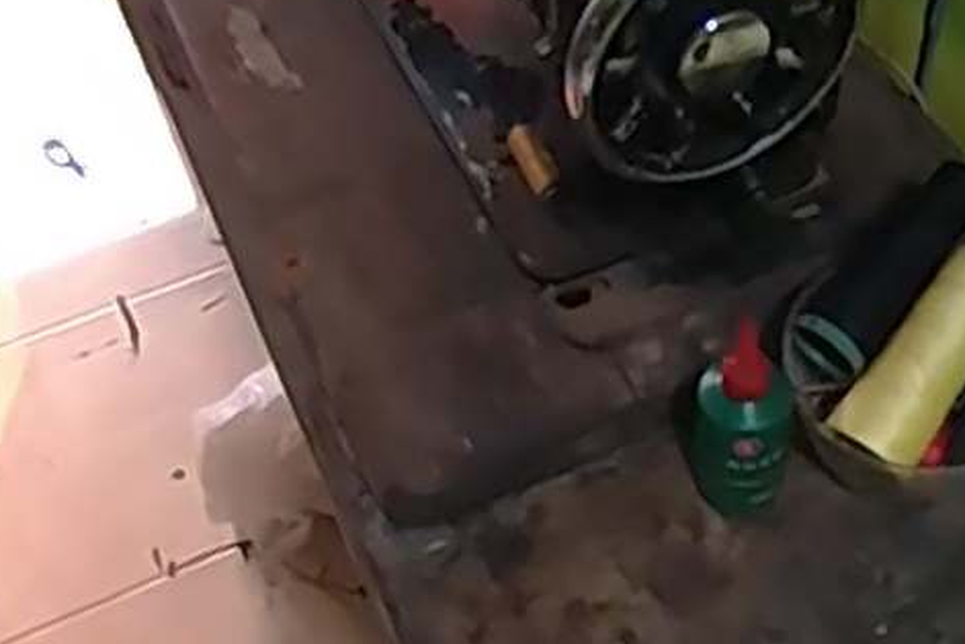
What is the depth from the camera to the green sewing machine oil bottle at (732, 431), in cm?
64.0
